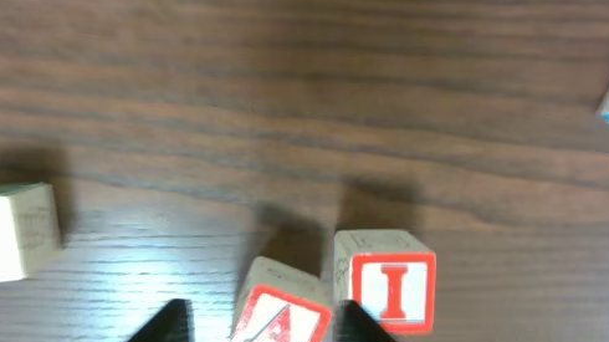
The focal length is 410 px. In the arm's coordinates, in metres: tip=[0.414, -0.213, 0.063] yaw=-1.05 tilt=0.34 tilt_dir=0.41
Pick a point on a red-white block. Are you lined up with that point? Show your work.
Red-white block: pixel (283, 311)
Where the gripper would land: (251, 238)
Offset right in the picture ≈ 0.011 m
Offset up in the picture ≈ -0.018 m
Picture right, in the arm's axes = (cos(yaw), sin(yaw)) = (cos(-1.05), sin(-1.05)) = (0.498, -0.867)
Picture up, in the arm's axes = (-sin(yaw), cos(yaw)) = (0.867, 0.498)
Move = offset right · picture right + offset up · picture up = 0.011 · (0.498, -0.867) + (-0.018) · (0.867, 0.498) = (-0.010, -0.019) m
New position = tip + move = (0.414, -0.213) + (-0.010, -0.019) = (0.404, -0.232) m
Length of the move = √((-0.010)² + (-0.019)²) = 0.021 m
Lined up (within 0.02 m)? 0.021 ≥ 0.02, so no
